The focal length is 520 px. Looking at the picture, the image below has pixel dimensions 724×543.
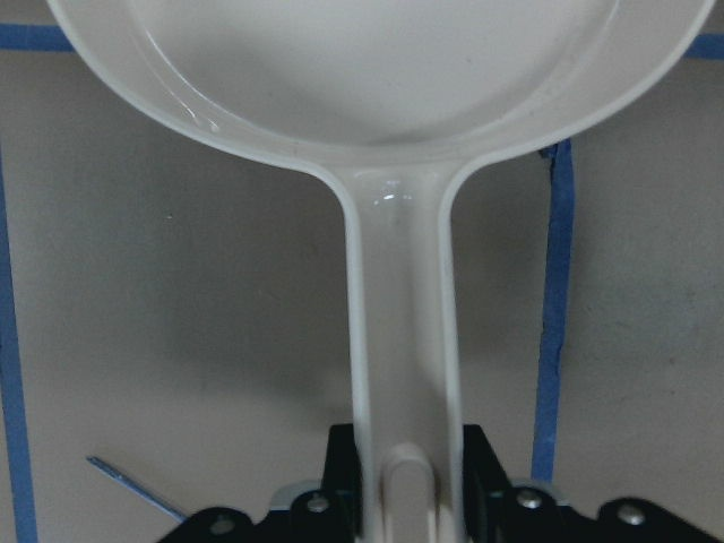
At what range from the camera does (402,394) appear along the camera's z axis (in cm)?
15.3

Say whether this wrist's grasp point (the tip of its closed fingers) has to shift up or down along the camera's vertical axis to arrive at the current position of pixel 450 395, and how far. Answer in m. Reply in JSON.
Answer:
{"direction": "up", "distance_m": 0.023}

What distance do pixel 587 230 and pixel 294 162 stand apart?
130mm

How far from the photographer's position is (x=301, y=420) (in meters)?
0.233

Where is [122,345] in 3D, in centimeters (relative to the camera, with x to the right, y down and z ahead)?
(-10.5, 3.1, 22.8)

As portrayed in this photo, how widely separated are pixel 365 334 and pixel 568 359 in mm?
119

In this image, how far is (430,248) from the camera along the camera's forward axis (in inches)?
6.20

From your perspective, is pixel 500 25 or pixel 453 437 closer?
pixel 453 437

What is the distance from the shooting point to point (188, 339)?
0.228 meters

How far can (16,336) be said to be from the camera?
22.7cm

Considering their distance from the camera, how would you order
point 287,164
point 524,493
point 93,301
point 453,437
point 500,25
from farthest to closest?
point 93,301 > point 500,25 > point 287,164 > point 453,437 > point 524,493

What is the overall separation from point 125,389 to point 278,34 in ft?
0.537

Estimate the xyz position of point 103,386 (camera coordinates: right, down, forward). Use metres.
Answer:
(-0.115, 0.050, 0.231)

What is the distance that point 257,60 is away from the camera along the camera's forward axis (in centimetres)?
20.5

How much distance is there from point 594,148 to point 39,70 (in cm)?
22.9

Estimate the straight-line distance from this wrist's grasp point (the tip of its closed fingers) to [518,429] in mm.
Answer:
94

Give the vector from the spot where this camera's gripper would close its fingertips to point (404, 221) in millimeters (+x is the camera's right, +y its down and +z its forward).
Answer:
(0, -73, 0)

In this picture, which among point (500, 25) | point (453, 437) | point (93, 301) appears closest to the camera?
point (453, 437)

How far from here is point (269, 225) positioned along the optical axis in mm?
221

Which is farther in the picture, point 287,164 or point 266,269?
point 266,269

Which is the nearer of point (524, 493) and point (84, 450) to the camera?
point (524, 493)

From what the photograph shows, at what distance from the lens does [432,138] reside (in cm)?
21.2

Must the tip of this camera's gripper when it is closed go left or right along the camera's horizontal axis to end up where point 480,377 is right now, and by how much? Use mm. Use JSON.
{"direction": "right", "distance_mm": 38}

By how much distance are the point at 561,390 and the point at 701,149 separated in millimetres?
117

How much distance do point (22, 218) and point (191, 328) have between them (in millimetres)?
84

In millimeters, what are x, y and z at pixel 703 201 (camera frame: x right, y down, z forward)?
(142, -30, 220)

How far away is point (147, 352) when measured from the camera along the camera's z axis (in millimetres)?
229
